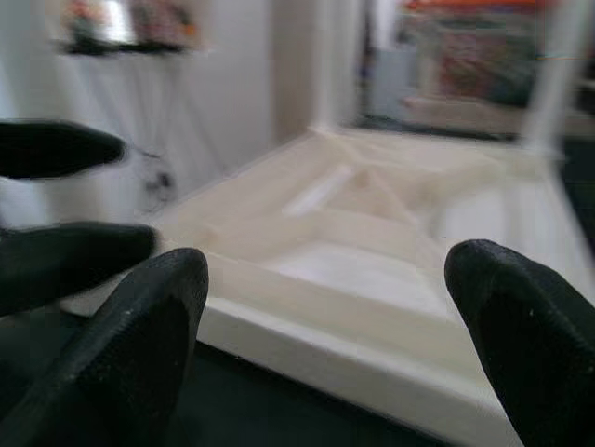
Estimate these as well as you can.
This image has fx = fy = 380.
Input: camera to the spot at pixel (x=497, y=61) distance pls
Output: 101.9 centimeters
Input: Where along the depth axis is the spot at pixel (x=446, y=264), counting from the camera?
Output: 10.3 centimeters
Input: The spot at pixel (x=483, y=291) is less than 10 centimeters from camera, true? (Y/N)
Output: Y
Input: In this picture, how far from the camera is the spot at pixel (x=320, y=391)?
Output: 21.7 centimeters
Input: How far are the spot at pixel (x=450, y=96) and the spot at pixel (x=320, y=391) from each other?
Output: 109.4 centimeters
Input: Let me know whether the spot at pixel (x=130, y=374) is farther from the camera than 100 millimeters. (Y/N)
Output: N
